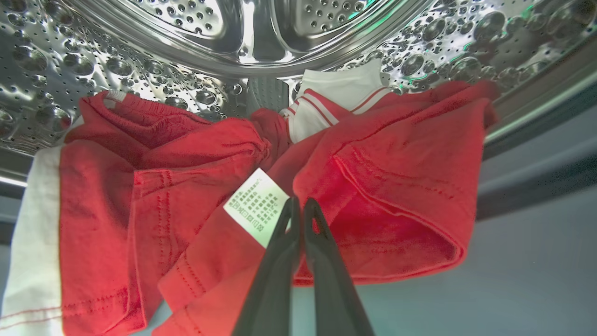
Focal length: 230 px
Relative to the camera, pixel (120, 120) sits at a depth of 22.2cm.
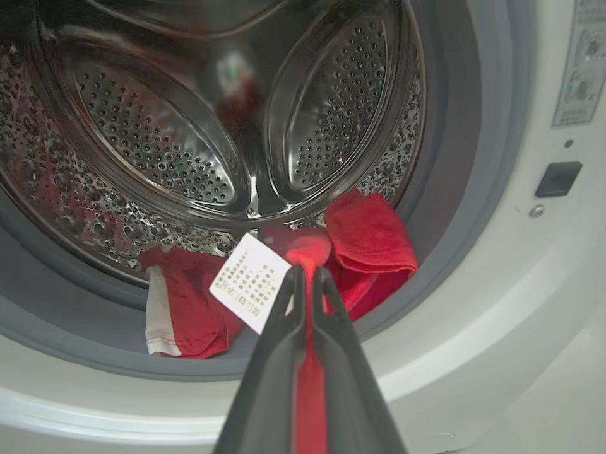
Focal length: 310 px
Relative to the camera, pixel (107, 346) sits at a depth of 21.1cm.
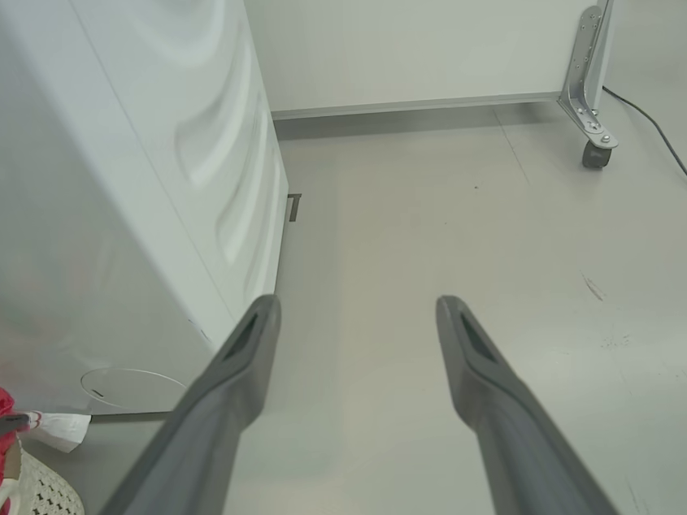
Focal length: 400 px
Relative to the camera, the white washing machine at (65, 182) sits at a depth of 23.6cm.
